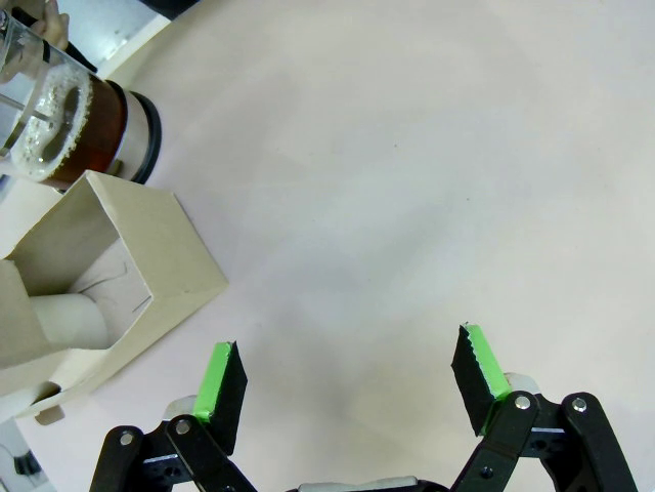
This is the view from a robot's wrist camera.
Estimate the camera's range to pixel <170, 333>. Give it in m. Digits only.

0.256

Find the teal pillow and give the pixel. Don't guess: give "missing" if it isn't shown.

missing

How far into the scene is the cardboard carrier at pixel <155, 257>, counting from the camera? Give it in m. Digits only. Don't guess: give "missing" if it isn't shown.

0.184

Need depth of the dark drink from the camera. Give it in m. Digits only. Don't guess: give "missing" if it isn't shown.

0.190

